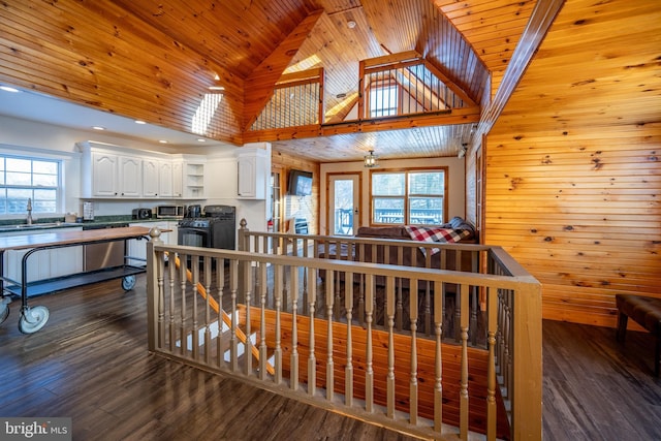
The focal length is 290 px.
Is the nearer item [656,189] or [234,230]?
[656,189]

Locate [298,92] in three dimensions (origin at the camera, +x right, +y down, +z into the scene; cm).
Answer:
(-63, -257, 588)

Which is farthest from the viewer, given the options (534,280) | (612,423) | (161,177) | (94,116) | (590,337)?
(161,177)

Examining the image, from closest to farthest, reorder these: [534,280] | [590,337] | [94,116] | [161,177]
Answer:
[534,280], [590,337], [94,116], [161,177]

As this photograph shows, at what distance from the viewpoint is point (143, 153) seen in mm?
5070

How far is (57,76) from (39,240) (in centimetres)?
167

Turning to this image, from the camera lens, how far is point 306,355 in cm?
302

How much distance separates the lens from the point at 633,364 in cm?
225

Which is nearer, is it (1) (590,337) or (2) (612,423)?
(2) (612,423)

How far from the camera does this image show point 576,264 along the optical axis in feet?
9.86

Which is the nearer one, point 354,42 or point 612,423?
point 612,423

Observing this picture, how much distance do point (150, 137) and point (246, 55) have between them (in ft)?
7.09

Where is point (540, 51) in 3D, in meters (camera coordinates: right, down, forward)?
(1.12, -0.91, 1.56)

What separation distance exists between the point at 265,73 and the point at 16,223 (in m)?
4.22

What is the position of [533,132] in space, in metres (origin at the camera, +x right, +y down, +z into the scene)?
(2.09, -0.90, 3.01)

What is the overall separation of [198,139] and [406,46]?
396cm

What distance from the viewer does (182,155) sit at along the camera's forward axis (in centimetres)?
555

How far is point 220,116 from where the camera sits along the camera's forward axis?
4875mm

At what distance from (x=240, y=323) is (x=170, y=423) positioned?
1.83m

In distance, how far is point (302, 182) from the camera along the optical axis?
740 centimetres

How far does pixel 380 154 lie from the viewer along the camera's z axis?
277 inches

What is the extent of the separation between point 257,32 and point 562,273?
17.0 feet

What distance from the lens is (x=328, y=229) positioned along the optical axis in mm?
8555
